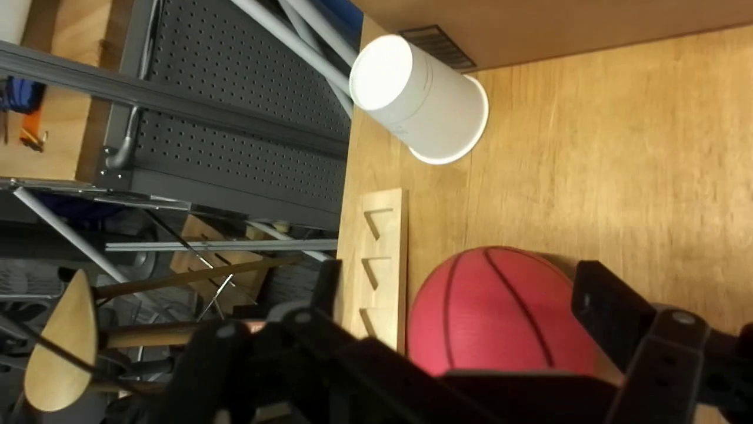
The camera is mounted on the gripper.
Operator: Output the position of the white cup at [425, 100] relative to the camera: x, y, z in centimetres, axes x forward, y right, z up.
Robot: (33.1, 3.6, 8.7)
